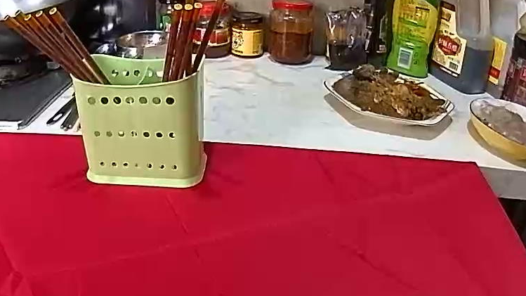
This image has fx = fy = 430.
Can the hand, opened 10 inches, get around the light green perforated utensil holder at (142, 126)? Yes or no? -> Yes
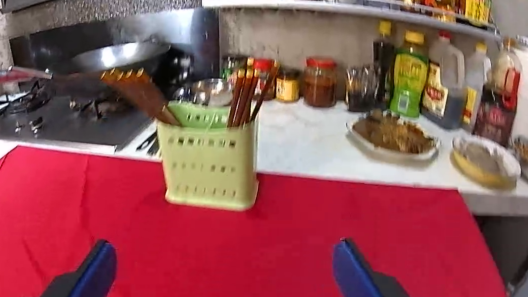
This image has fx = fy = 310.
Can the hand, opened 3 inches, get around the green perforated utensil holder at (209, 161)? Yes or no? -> No
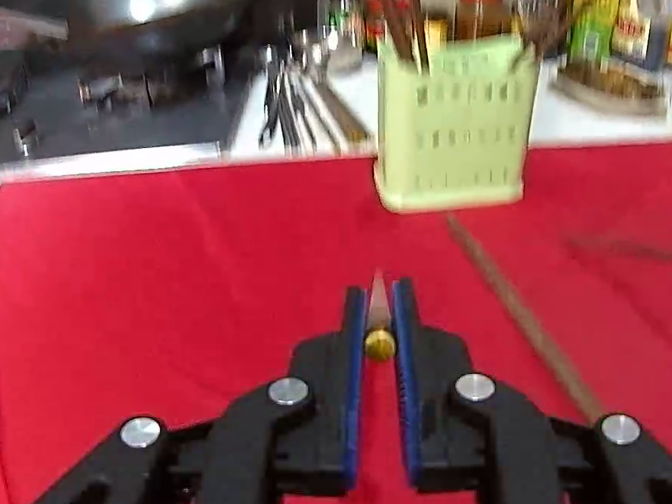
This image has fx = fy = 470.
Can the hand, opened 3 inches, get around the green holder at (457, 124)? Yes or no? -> No
